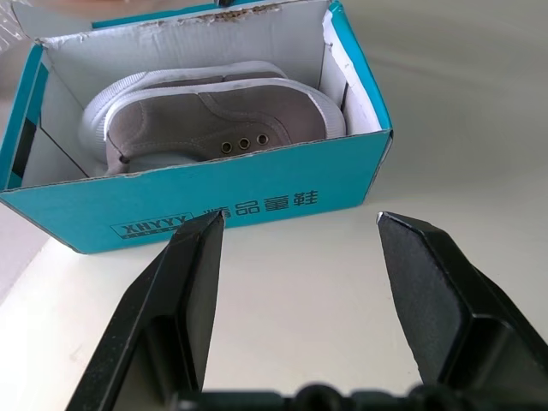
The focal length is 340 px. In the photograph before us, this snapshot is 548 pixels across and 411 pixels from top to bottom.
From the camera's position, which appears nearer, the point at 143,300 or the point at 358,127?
the point at 143,300

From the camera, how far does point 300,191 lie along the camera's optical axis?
207 millimetres

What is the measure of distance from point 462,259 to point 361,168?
0.132 meters

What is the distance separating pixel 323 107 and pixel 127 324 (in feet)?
0.616

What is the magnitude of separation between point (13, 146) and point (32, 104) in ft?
0.127

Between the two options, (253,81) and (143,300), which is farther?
(253,81)

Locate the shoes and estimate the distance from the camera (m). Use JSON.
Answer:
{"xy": [214, 121], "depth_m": 0.208}

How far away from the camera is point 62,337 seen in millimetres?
203

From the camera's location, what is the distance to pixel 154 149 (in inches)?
7.93

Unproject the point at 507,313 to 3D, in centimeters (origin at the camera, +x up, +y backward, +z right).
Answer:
(-2.0, -6.1, 4.3)

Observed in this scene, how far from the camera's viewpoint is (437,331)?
6.9 cm

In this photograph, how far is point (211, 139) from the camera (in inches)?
8.26

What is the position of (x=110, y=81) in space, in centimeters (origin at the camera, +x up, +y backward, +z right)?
(9.4, -24.8, -12.2)

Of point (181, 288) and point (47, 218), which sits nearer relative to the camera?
point (181, 288)

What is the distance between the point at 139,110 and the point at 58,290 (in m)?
0.131

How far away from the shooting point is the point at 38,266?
235mm

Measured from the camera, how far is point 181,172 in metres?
0.170

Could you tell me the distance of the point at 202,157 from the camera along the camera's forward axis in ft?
0.689
